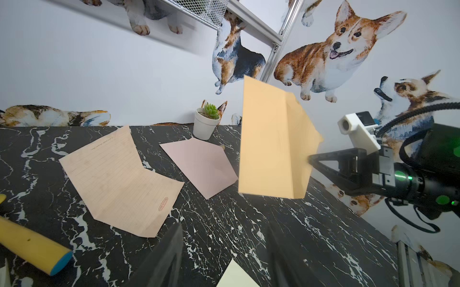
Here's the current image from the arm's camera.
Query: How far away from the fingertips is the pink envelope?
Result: 40.0 cm
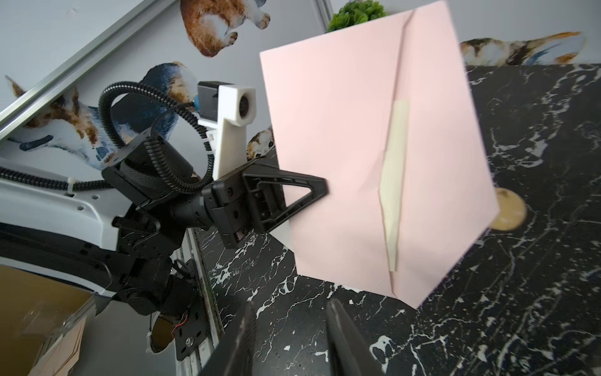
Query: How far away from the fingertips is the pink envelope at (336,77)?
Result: 14.3 cm
